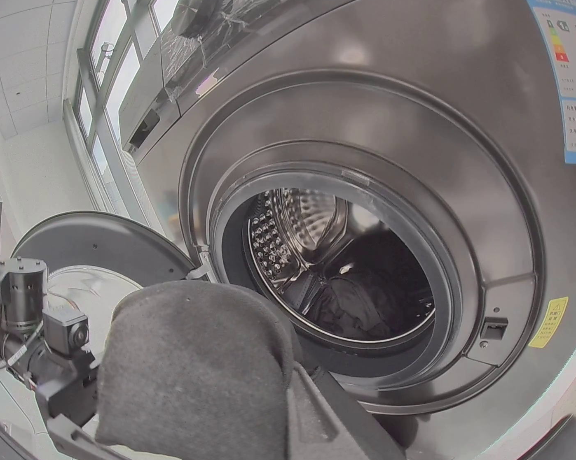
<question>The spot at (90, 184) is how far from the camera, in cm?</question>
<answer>253.9 cm</answer>
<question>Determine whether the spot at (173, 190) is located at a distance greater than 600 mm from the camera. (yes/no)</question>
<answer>no</answer>
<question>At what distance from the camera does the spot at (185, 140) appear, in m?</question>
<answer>0.230 m</answer>
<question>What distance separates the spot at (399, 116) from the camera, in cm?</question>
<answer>12.0 cm</answer>
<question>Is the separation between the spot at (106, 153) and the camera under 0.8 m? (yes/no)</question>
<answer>no</answer>
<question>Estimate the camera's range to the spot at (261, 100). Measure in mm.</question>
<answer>163 mm</answer>
